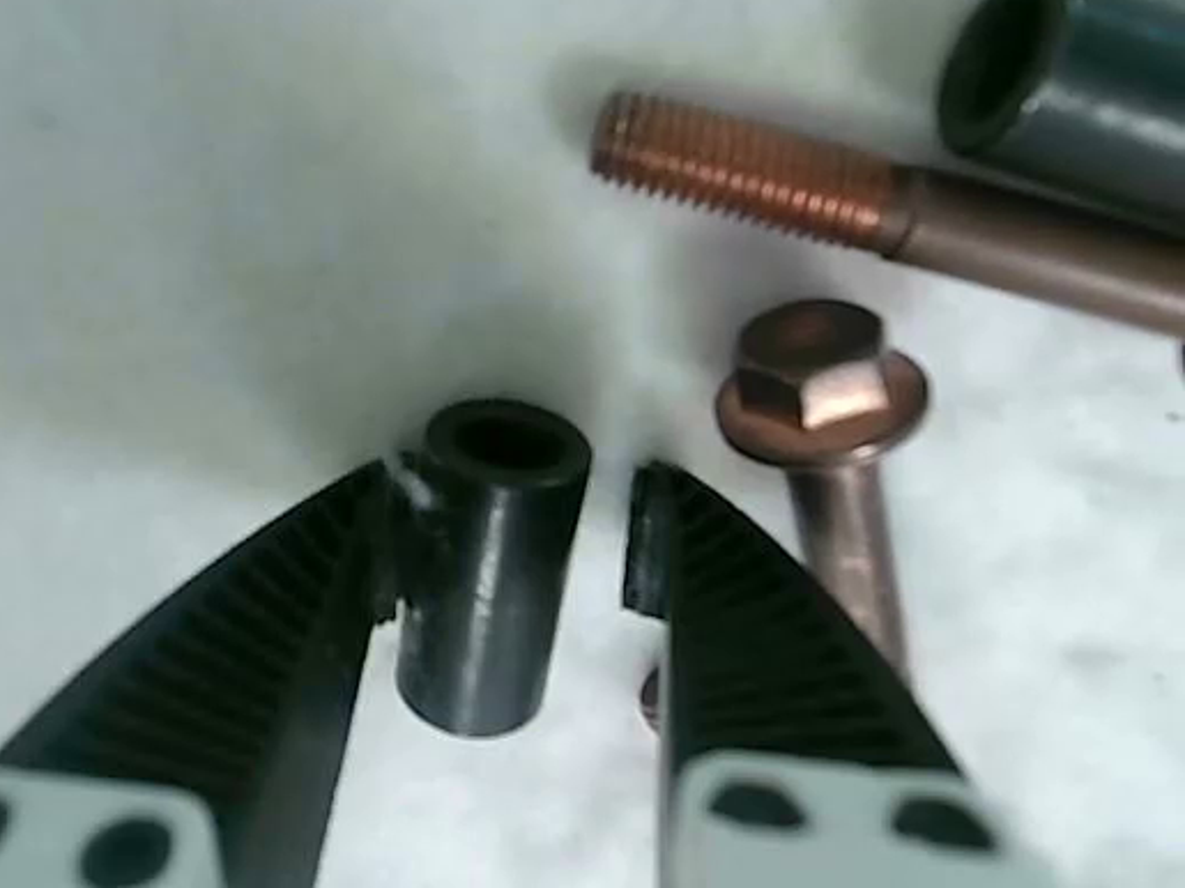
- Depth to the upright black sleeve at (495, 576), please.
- about 4.4 inches
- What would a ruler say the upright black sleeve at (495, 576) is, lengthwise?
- about 1.5 inches
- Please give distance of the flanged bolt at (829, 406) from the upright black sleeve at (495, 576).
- about 1.5 inches
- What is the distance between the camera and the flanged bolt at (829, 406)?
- about 3.9 inches
